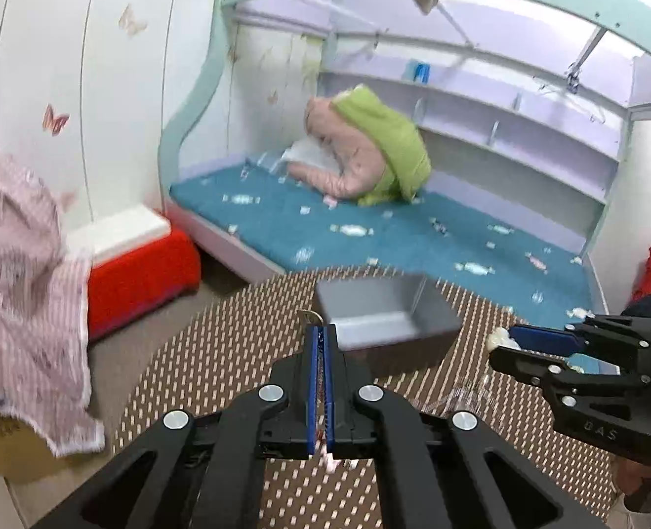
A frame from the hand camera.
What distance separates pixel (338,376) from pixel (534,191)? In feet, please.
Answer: ~6 ft
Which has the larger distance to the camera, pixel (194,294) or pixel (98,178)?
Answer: pixel (194,294)
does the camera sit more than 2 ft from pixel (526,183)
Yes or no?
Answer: yes
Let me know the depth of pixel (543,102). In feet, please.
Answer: ~4 ft
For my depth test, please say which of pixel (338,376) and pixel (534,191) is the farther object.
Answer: pixel (534,191)
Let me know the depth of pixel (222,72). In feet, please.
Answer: ~4 ft
